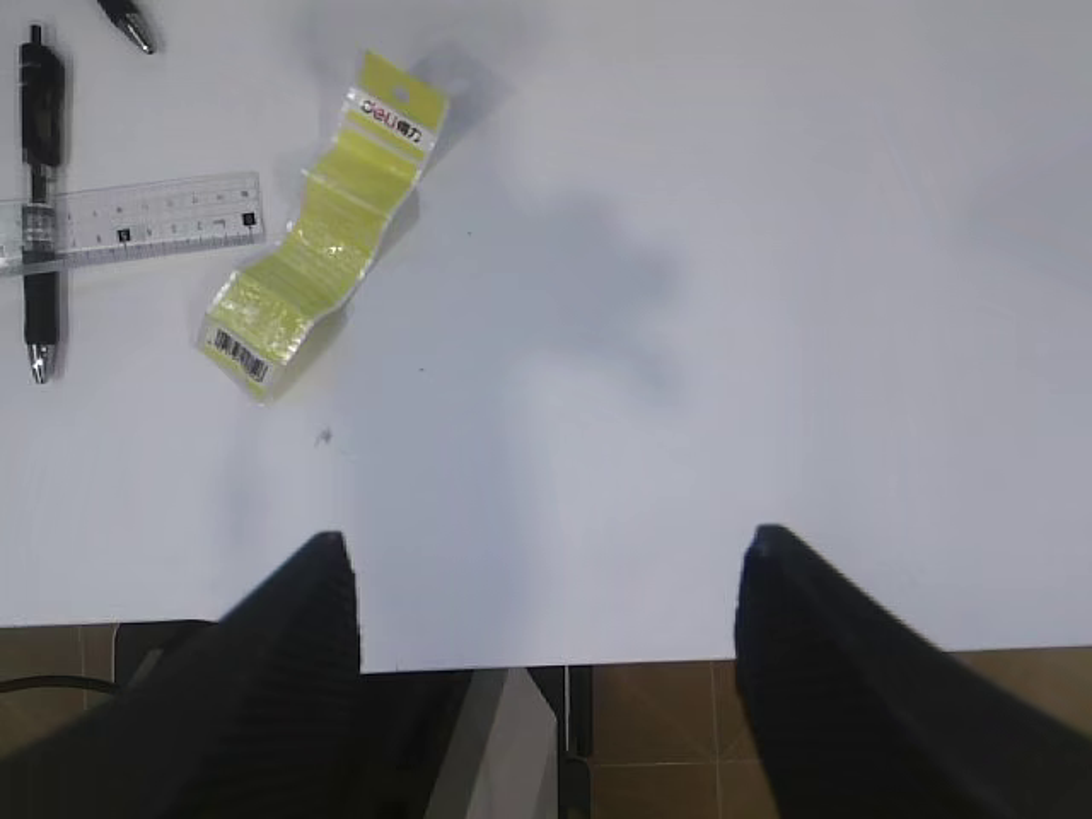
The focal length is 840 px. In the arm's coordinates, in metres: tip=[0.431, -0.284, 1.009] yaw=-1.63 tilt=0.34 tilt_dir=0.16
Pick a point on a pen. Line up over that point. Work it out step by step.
Pen: pixel (40, 203)
Spot straight below the gripper: (574, 390)
Error right in the picture ≈ -0.218 m
Error up in the picture ≈ 0.077 m
Picture right, in the arm's axes = (cos(yaw), sin(yaw)) = (cos(-1.63), sin(-1.63)) = (-0.059, -0.998)
Picture up, in the arm's axes = (-sin(yaw), cos(yaw)) = (0.998, -0.059)
Move = error right * picture right + error up * picture up = -0.218 * (-0.059, -0.998) + 0.077 * (0.998, -0.059) = (0.090, 0.213) m
Goal = tip + move = (0.431, -0.284) + (0.090, 0.213) = (0.521, -0.071) m
Distance to move = sqrt(0.090^2 + 0.213^2) = 0.231 m
Lined up already (within 0.02 m)? 0.231 >= 0.02, so no
